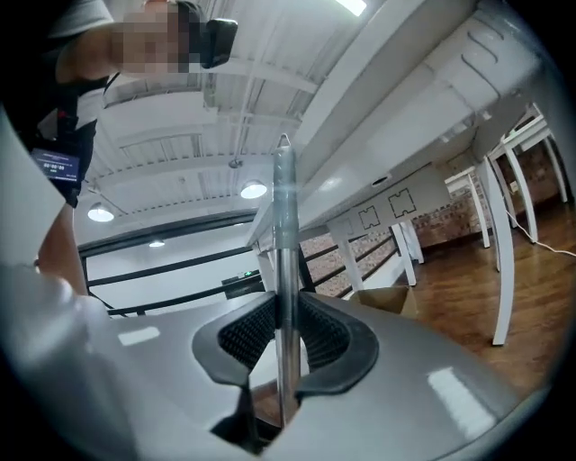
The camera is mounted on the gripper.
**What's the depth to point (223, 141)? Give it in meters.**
Around 2.167 m.

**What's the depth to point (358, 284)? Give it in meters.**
Around 0.694 m.

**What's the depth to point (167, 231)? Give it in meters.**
Around 0.559 m.

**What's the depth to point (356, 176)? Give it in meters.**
Around 0.106 m.

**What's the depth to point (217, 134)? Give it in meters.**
Around 1.957 m.

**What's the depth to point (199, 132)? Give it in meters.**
Around 1.512 m.

